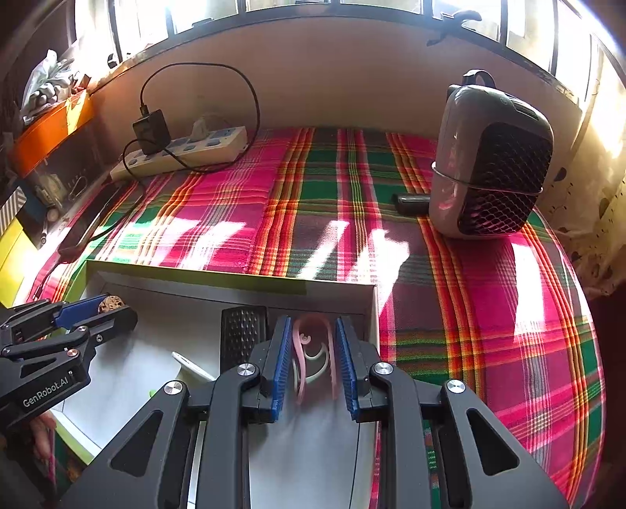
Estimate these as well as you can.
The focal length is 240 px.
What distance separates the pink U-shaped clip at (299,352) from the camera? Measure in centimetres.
roughly 11.9 cm
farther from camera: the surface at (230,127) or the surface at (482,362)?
the surface at (230,127)
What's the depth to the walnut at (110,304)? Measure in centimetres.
roughly 12.7 cm
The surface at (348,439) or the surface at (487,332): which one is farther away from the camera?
the surface at (487,332)
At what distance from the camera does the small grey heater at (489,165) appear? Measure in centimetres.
roughly 12.1 cm
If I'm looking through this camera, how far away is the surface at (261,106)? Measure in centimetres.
roughly 33.1 cm
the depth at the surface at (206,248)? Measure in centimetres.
roughly 19.1 cm
